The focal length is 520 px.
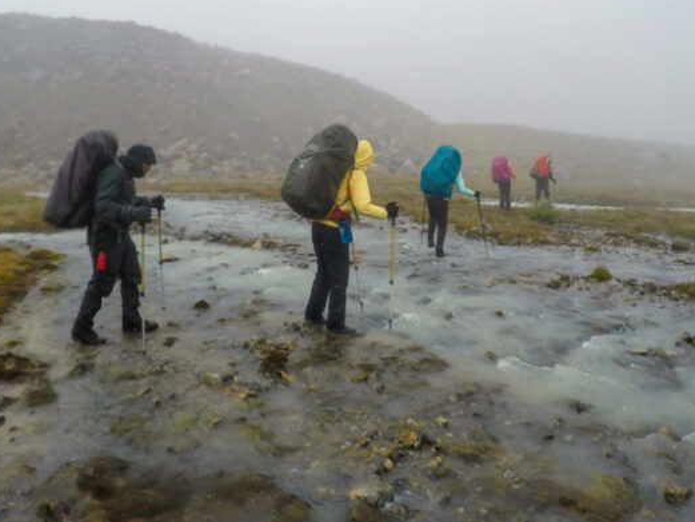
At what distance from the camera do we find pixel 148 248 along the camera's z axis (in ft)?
59.4

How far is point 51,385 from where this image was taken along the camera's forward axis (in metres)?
7.86

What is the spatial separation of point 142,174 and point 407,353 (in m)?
5.72

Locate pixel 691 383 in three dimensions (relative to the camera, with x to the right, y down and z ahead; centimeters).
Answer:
(554, 198, 889)

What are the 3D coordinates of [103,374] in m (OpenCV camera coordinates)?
(-3.99, 1.85, 8.26)

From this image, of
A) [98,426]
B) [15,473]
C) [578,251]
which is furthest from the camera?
[578,251]

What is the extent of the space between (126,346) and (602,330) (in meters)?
9.51

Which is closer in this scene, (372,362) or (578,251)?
(372,362)

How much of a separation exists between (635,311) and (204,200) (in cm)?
2621

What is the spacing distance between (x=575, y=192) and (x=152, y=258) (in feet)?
137

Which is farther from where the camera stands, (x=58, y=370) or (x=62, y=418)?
(x=58, y=370)

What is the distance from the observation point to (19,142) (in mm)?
50180

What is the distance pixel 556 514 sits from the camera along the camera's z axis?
5613 millimetres

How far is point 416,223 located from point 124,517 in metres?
20.6

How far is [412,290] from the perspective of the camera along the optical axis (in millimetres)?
13573

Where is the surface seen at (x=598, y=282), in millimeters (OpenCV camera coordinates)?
(6905, 588, 15008)

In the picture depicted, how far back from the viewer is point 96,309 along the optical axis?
9216 mm

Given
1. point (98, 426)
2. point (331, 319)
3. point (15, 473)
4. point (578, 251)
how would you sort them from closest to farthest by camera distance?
point (15, 473) → point (98, 426) → point (331, 319) → point (578, 251)

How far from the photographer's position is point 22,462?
5.92 meters

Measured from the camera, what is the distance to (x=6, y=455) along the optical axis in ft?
19.8

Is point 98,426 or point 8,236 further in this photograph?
point 8,236

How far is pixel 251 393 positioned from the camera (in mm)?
7807

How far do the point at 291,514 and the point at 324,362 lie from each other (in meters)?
3.68
